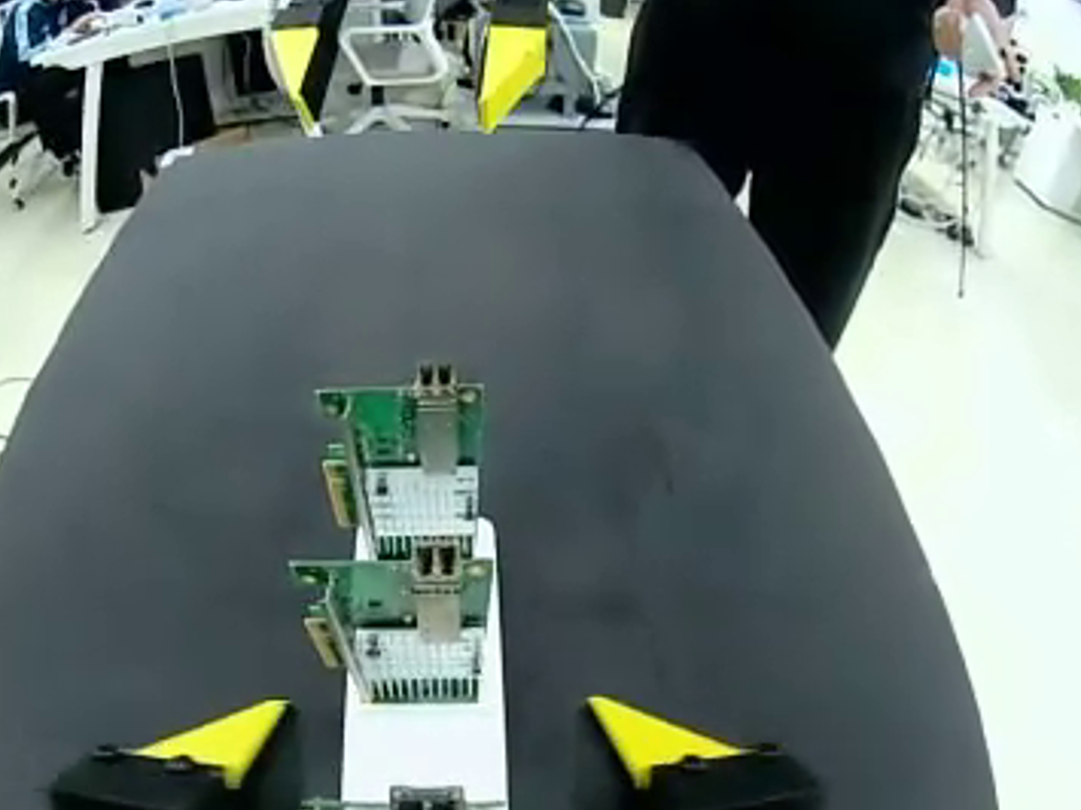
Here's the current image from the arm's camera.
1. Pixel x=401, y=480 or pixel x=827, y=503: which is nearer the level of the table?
It's pixel x=827, y=503.
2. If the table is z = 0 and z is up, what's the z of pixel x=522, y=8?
It's 26.8cm up.
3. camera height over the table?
The camera is at 31.8cm.
